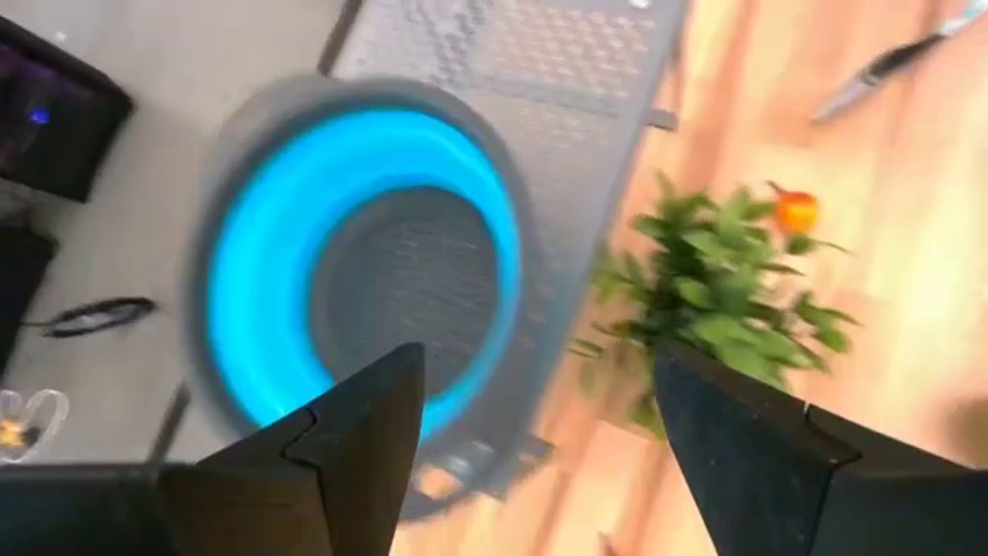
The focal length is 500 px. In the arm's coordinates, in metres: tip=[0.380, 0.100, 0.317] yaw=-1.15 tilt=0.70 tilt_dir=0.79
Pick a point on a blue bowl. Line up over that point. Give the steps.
Blue bowl: pixel (363, 263)
Where the gripper would land: (628, 416)
Offset right in the picture ≈ -0.142 m
Offset up in the picture ≈ 0.087 m
Picture right, in the arm's axes = (cos(yaw), sin(yaw)) = (cos(-1.15), sin(-1.15)) = (0.408, -0.913)
Picture up, in the arm's axes = (-sin(yaw), cos(yaw)) = (0.913, 0.408)
Move = offset right × picture right + offset up × picture up = -0.142 × (0.408, -0.913) + 0.087 × (0.913, 0.408) = (0.021, 0.165) m
Goal = tip + move = (0.380, 0.100) + (0.021, 0.165) = (0.401, 0.265) m
Distance to move = √(0.021² + 0.165²) = 0.166 m
Lined up already (within 0.02 m)? 0.166 ≥ 0.02, so no
